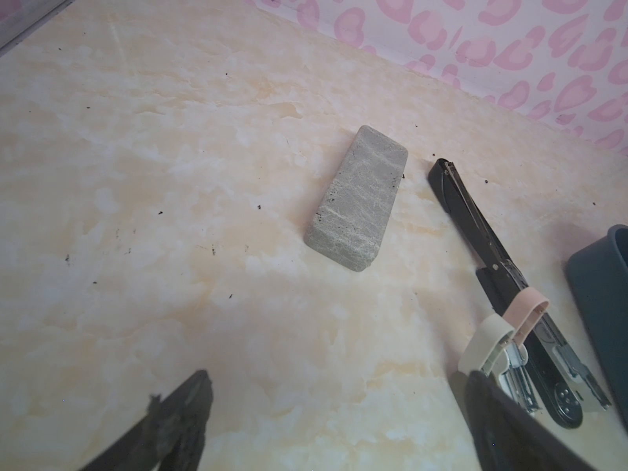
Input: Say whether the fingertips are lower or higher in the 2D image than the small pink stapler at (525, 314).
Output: lower
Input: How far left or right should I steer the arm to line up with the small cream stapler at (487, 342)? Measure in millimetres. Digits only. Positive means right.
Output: 114
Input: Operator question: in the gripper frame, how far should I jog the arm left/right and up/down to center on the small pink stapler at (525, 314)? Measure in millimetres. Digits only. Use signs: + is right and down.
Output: [159, 65]
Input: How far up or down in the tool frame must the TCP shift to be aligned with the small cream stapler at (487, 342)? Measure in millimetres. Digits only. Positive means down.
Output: 66
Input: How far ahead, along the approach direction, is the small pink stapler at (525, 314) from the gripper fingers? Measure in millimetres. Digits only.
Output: 104
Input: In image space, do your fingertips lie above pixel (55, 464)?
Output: yes
